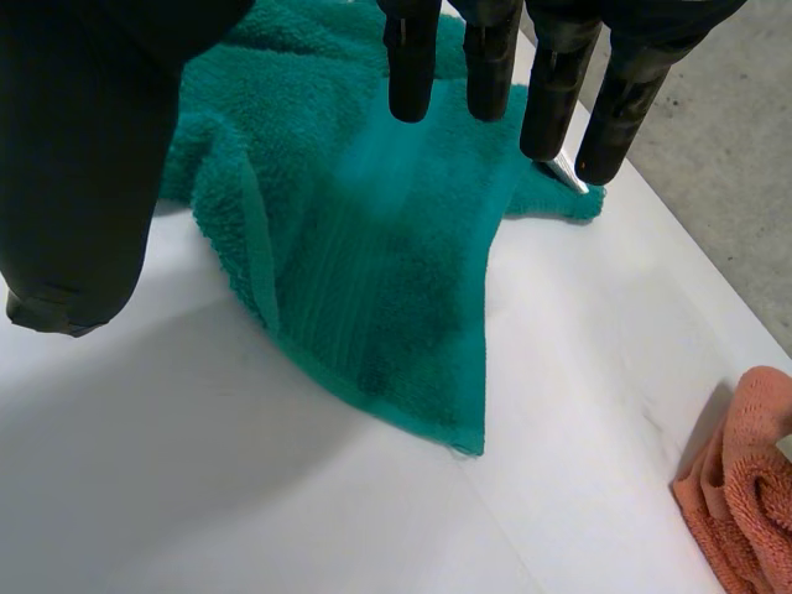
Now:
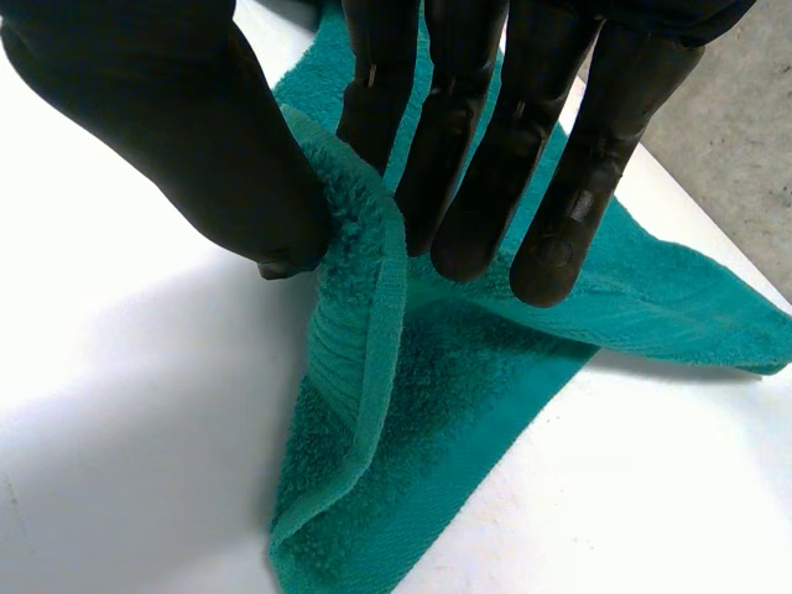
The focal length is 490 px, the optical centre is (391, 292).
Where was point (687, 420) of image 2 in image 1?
[528, 295]
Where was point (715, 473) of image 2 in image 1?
[547, 339]
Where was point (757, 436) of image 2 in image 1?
[600, 313]
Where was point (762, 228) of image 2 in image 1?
[649, 139]
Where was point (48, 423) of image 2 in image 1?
out of view
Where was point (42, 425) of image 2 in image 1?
out of view
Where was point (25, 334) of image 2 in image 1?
out of view
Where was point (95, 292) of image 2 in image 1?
out of view
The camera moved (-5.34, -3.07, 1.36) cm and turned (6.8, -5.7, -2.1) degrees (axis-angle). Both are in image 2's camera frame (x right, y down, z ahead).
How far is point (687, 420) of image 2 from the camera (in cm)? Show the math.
In image 1: (528, 295)
Lens distortion: small
Corrected for the turn = (528, 295) rotated by (-6.8, 5.7, 2.1) degrees = (582, 361)
Disparity in x = 582 - 687 = -105 px
Pixels from centre = 582 - 391 = 191 px
Depth = (focal length * move right - pixels from centre * move ahead) / disparity = (490 * (-5.34) - 191 * 1.36) / (-105) = (-2616.6 - 259.76) / (-105) = -2876.36 / (-105) = 27.4 cm
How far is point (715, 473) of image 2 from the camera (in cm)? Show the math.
In image 1: (547, 339)
Lens distortion: small
Corrected for the turn = (547, 339) rotated by (-6.8, 5.7, 2.1) degrees = (603, 409)
Disparity in x = 603 - 715 = -112 px
Pixels from centre = 603 - 391 = 212 px
Depth = (focal length * move right - pixels from centre * move ahead) / disparity = (490 * (-5.34) - 212 * 1.36) / (-112) = (-2616.6 - 288.32) / (-112) = -2904.92 / (-112) = 25.9 cm
